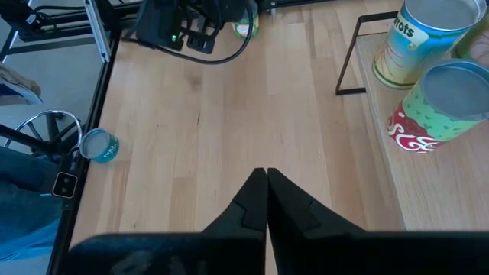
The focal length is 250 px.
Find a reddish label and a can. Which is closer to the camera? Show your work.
Reddish label: at (409, 134), depth ≈ 25.9 cm
Can: at (99, 146), depth ≈ 48.9 cm
Depths: 25.9 < 48.9
Closer to the camera: reddish label
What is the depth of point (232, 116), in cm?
50.2
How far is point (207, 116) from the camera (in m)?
0.511
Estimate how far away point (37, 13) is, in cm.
67.1
